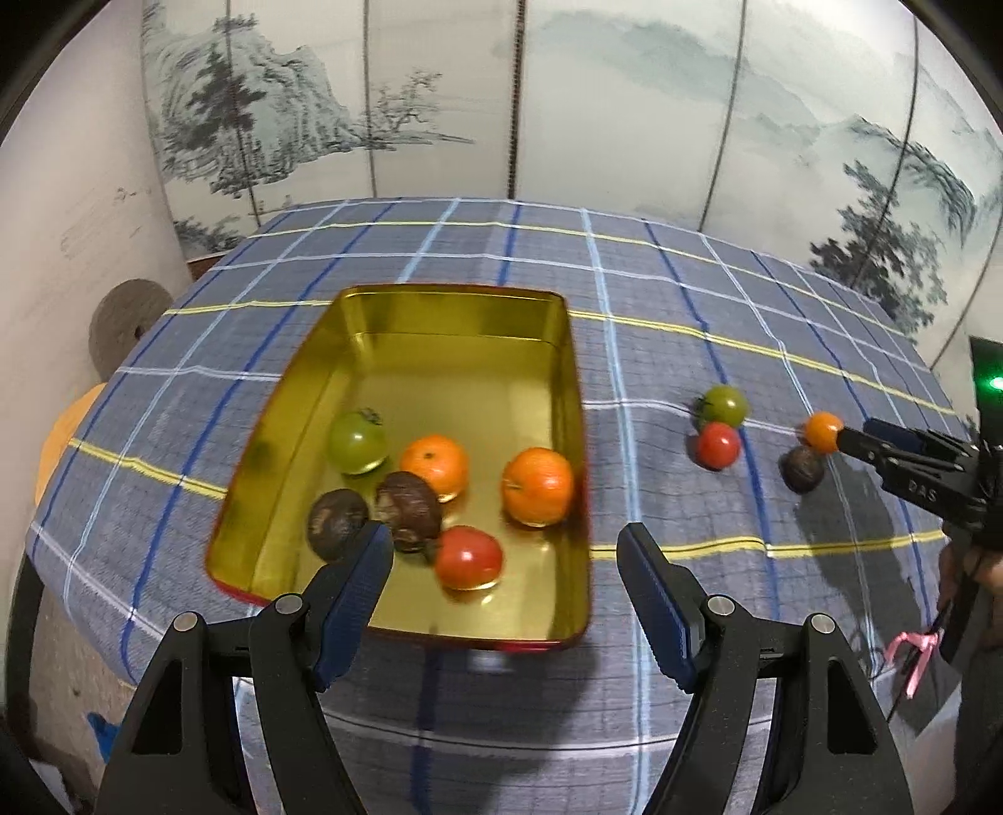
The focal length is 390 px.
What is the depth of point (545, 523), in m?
0.190
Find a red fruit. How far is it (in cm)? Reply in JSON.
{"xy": [719, 445], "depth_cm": 22.2}
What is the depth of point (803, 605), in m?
0.169
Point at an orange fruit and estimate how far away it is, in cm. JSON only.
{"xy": [538, 479], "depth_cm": 18.6}
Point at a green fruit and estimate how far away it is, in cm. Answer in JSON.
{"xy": [357, 439], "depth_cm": 20.4}
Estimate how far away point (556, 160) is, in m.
0.745
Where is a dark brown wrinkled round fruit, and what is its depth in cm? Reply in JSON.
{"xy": [409, 508], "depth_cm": 17.6}
